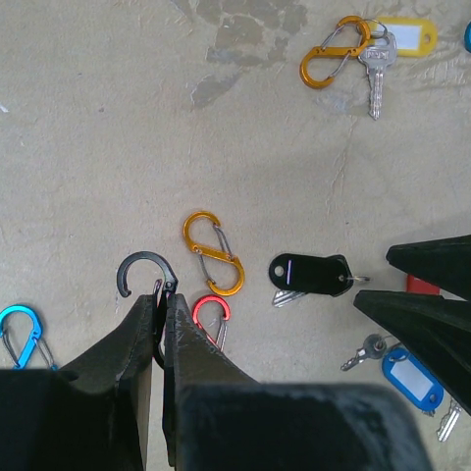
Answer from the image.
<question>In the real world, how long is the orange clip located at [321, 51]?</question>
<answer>2.1 in</answer>
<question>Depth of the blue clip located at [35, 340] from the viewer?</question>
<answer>7.9 in</answer>
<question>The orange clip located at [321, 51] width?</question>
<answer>0.7 in</answer>
